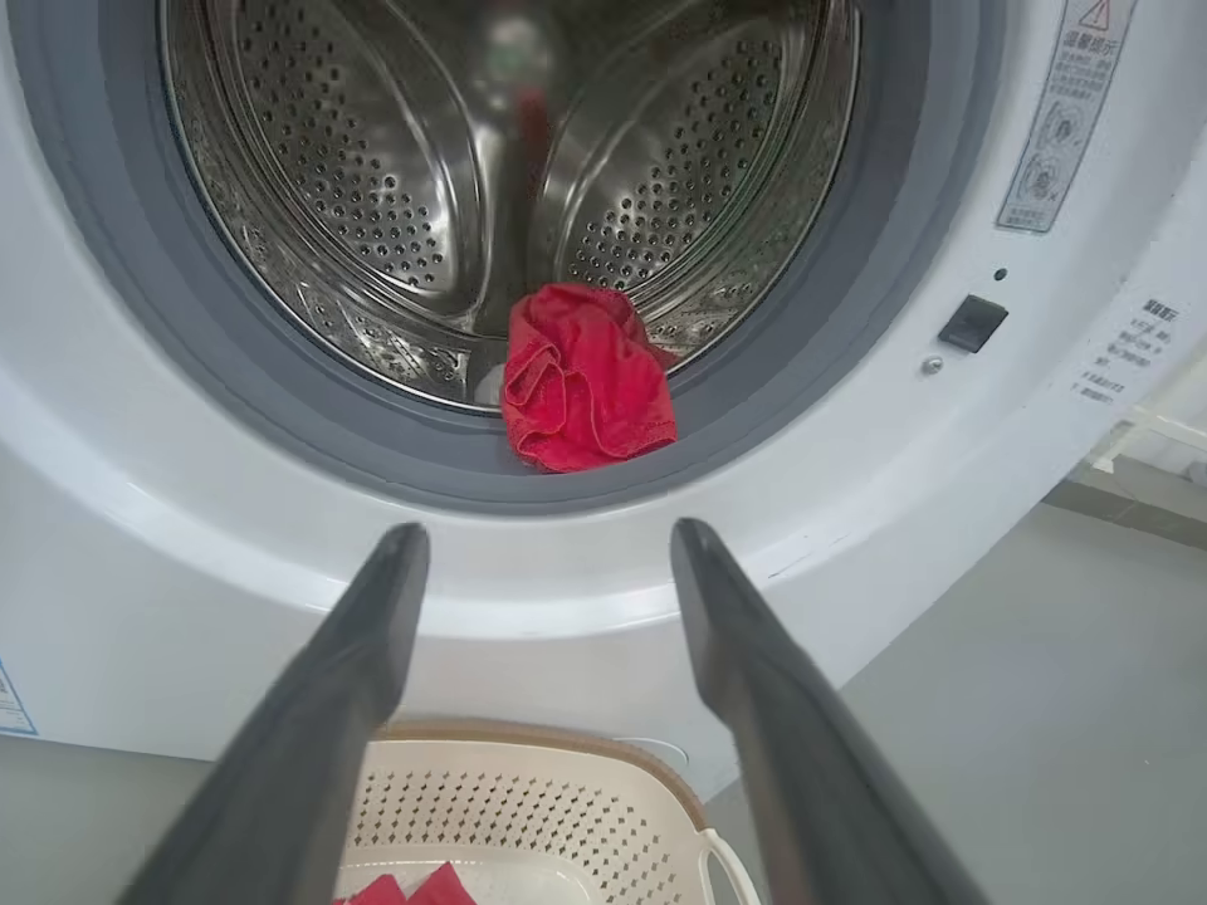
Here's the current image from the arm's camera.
To grasp the red garment at 586,376, what opening width is needed? [centimetres] No need to be exact.
=> 9
